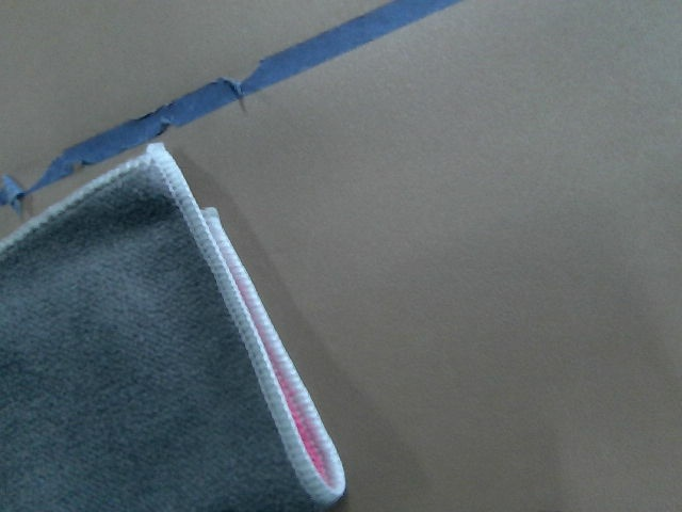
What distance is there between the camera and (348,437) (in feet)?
0.530

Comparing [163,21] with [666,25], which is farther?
[163,21]

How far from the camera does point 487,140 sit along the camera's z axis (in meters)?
0.163

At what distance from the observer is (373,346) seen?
0.535 ft

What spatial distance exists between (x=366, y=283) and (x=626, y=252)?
8.3 cm

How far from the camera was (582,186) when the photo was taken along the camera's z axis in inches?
6.23

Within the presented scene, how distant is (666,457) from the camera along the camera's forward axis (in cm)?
14.9

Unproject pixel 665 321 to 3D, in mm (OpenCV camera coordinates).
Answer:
(100, 21, 152)

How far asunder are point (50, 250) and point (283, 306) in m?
0.088

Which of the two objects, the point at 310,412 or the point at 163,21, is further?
the point at 163,21

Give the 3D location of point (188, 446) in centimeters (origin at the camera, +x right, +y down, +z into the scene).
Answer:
(-5.1, 6.4, 16.3)

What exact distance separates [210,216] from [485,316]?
99 mm

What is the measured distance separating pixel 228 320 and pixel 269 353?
18 millimetres

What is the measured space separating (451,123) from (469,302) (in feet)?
0.197

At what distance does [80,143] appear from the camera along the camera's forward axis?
0.182 metres

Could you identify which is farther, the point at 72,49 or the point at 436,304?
the point at 72,49

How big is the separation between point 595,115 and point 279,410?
138 millimetres

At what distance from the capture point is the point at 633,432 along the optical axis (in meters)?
0.151

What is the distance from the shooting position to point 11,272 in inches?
7.08

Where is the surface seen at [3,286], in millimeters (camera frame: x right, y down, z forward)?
(-124, 12, 180)

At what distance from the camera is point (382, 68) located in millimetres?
170
